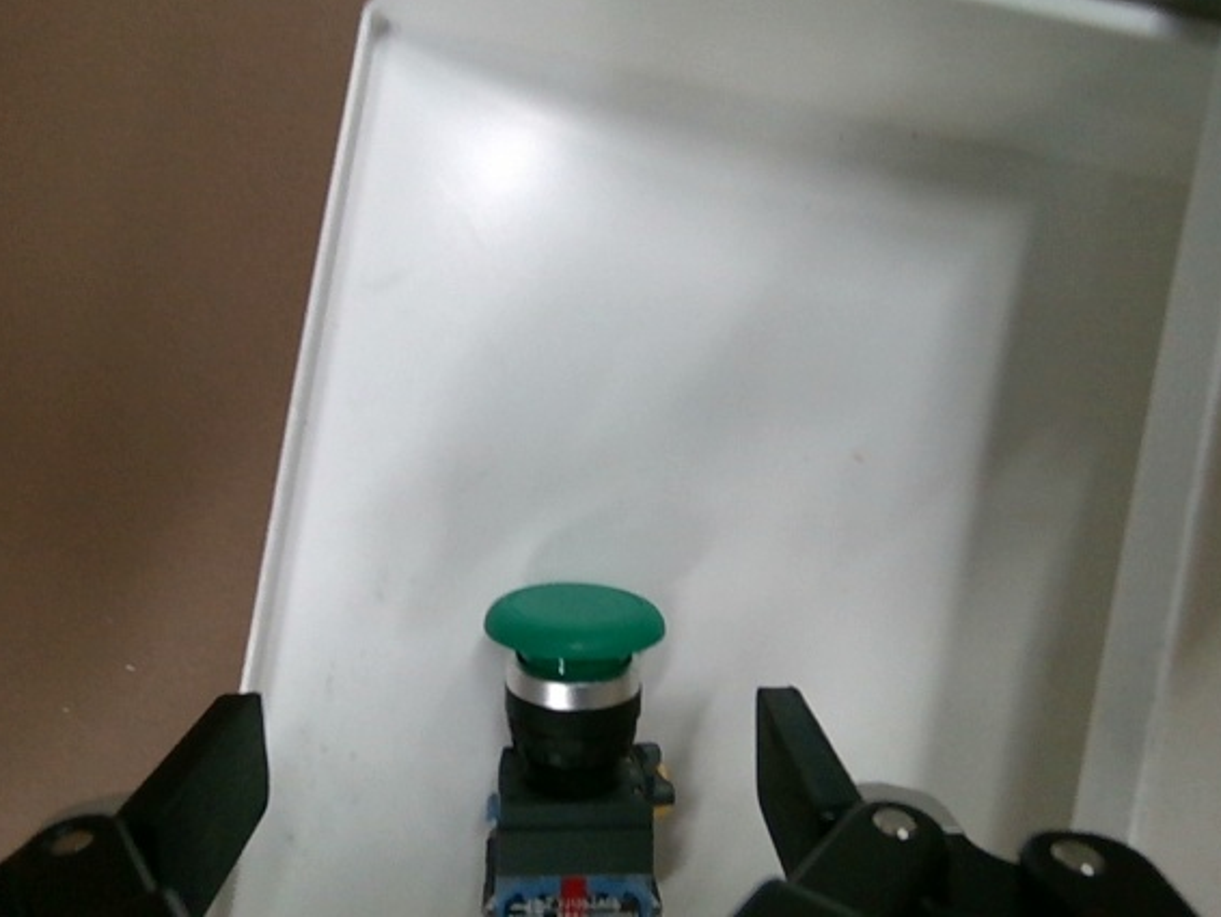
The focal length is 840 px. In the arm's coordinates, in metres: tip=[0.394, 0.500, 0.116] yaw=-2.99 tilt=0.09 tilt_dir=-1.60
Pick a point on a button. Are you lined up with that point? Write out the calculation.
Button: pixel (572, 741)
Going straight down, the gripper lands at: (511, 698)
Offset right in the image ≈ 0.012 m
Offset up in the image ≈ -0.009 m
Image right, in the arm's axes = (cos(yaw), sin(yaw)) = (cos(-2.99), sin(-2.99)) = (-0.989, -0.151)
Image up, in the arm's axes = (-sin(yaw), cos(yaw)) = (0.151, -0.989)
Move = offset right × image right + offset up × image up = 0.012 × (-0.989, -0.151) + (-0.009) × (0.151, -0.989) = (-0.013, 0.007) m
New position = tip + move = (0.394, 0.500) + (-0.013, 0.007) = (0.381, 0.507) m
Length of the move = √((-0.013)² + 0.007²) = 0.015 m
Lined up (within 0.02 m)? 0.015 < 0.02, so yes
